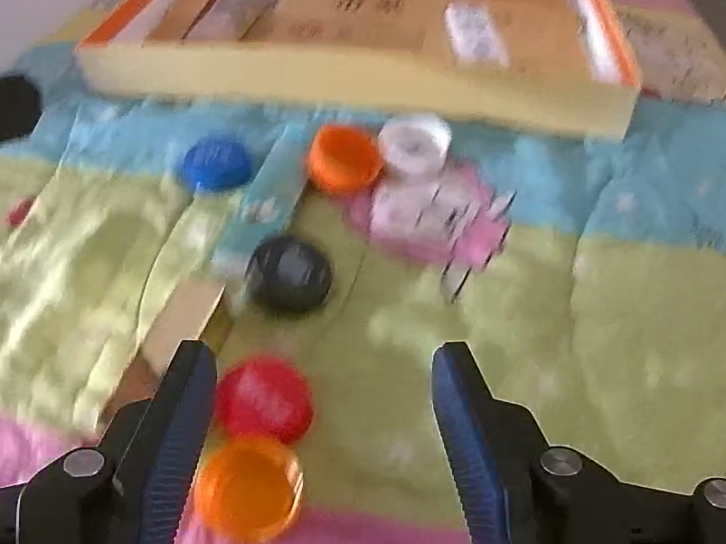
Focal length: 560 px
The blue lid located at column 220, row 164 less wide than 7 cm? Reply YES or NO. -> YES
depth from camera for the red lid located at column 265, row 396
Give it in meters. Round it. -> 0.16
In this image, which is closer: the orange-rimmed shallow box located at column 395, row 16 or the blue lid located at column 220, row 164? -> blue lid
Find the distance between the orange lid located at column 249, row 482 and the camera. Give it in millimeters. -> 145
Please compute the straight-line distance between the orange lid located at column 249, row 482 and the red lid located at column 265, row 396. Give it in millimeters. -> 27
